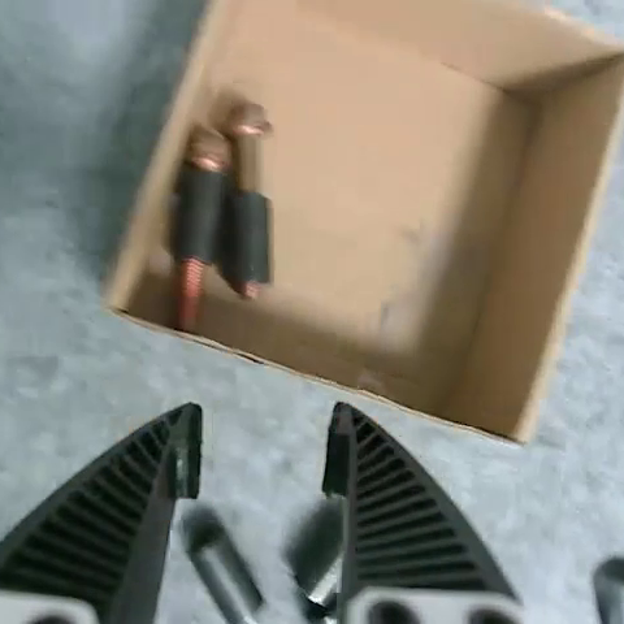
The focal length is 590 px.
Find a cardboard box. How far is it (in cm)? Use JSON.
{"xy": [438, 148], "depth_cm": 25.3}
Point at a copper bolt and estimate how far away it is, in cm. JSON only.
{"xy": [248, 124], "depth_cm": 22.3}
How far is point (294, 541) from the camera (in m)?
0.236
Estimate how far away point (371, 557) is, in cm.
8.9
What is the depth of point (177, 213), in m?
0.221
